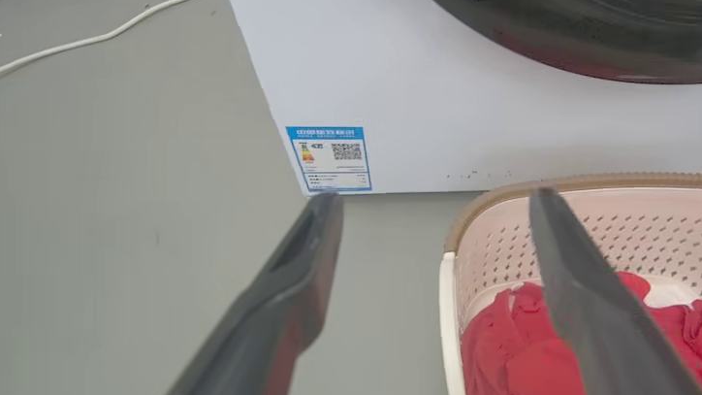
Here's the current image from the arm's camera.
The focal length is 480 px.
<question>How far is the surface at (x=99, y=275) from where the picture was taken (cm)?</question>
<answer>59.5</answer>
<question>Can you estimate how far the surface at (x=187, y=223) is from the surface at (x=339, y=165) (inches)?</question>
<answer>8.6</answer>
